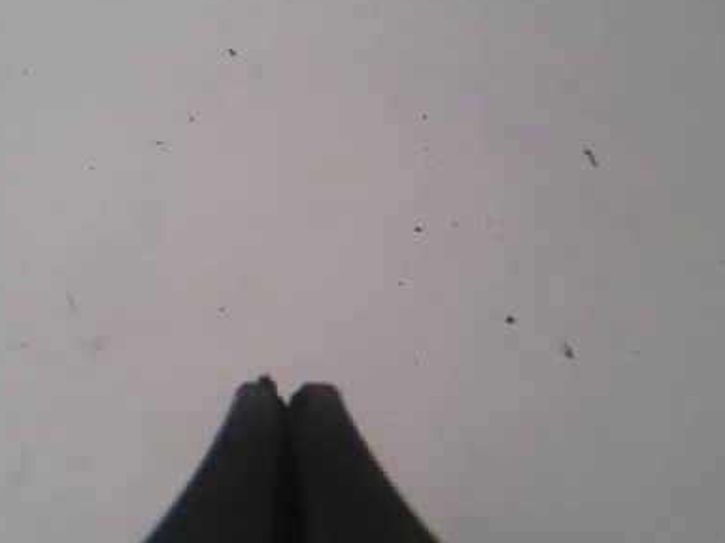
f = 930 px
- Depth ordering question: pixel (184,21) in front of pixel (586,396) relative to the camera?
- Nope.
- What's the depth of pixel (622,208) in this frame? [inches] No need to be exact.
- ~12 inches.
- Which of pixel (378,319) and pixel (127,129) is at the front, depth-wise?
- Pixel (378,319).
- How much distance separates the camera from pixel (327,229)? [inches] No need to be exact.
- ~12 inches.
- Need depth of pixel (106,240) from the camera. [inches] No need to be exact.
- ~12 inches.
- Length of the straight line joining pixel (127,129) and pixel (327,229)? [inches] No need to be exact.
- ~3 inches.
